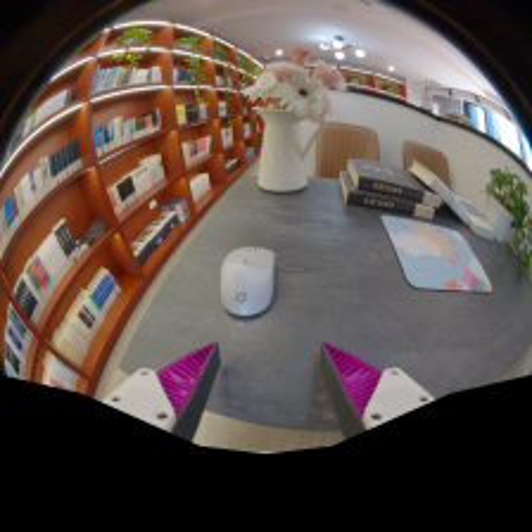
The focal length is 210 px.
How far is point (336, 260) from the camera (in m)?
0.292
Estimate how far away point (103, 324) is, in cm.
97.5
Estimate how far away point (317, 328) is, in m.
0.214
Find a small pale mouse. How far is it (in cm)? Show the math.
Pixel: (245, 276)
Endpoints: (222, 281), (271, 281)
Apparent size = 271 - 222 = 49 px
Real size ≈ 5.7 cm
Distance = focal length · real size / apparent size = 210 · 5.7 / 49 = 24.4 cm
